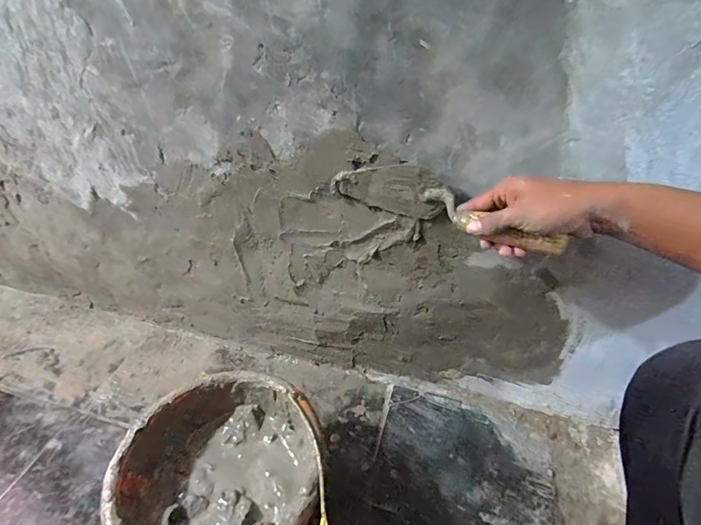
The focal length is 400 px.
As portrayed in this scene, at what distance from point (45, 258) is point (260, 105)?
814mm

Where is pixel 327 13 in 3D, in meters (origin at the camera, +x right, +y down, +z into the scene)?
(-0.027, -0.286, 0.460)

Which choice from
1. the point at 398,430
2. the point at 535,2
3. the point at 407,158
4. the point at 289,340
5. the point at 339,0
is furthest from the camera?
the point at 289,340

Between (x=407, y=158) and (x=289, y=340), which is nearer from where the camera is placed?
(x=407, y=158)

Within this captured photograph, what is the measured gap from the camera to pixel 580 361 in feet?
2.191

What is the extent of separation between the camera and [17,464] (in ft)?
2.503

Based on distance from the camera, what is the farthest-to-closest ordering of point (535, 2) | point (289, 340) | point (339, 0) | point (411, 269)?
point (289, 340) > point (411, 269) > point (339, 0) > point (535, 2)

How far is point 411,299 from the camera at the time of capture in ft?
2.303

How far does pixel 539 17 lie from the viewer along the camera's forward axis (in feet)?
1.340

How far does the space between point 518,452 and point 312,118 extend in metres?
0.673

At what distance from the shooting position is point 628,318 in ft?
1.901

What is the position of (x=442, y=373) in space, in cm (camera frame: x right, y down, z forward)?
(18.4, 22.3, 80.6)

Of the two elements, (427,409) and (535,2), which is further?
(427,409)

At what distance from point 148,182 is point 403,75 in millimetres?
509

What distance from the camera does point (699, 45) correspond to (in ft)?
1.264

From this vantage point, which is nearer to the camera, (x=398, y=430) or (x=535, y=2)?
(x=535, y=2)

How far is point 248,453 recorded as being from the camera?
63.4 centimetres

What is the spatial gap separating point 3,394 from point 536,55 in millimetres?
1192

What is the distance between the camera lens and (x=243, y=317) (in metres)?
0.883

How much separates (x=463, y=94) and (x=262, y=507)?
61.5 centimetres

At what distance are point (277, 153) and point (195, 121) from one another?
0.138m

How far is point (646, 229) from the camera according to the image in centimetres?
39.7

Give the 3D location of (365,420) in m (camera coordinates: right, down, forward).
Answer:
(0.029, 0.311, 0.790)
